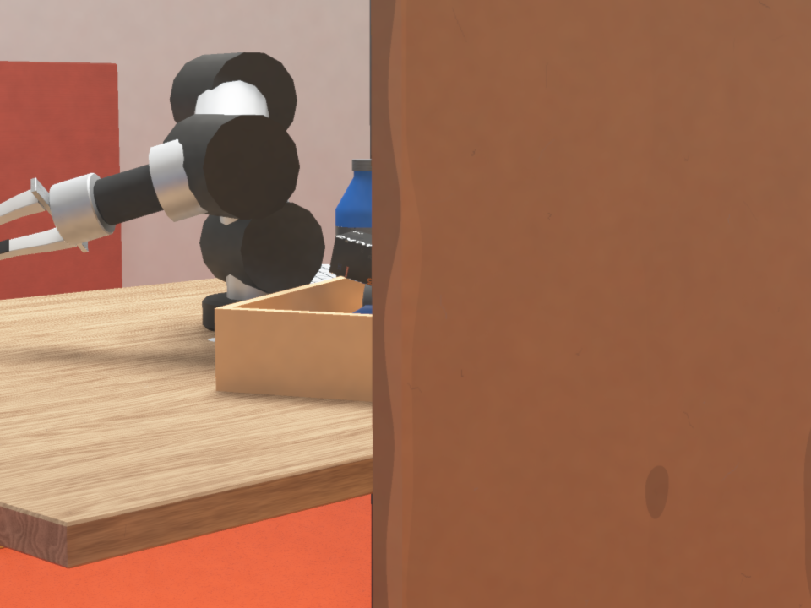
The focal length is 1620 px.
[request] Let me know the depth of the point at (308, 338).
[reply] about 1.42 m
[request] What's the spatial distance between the point at (232, 163) and the point at (308, 338)?
[reply] about 0.25 m
[request] How far is the point at (258, 332) from the point at (381, 499)?
[reply] about 0.66 m
[request] Given the point at (381, 499) and the point at (170, 199), return the one closer to the camera.
[reply] the point at (381, 499)
[request] At what distance from the camera does the point at (275, 393) appear?
[reply] about 1.44 m
[request] Quick one: depth of the point at (232, 163)?
[reply] about 1.59 m
[request] the point at (304, 256) or the point at (258, 332) nearer to camera
[reply] the point at (258, 332)
[request] How far apart, point to point, are the point at (170, 199) and the point at (304, 256)?
[reply] about 0.24 m
